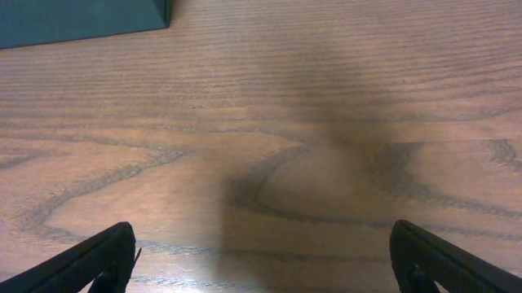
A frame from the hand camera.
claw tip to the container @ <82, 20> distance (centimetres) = 22
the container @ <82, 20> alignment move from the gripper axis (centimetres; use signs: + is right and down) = [-14, -7]
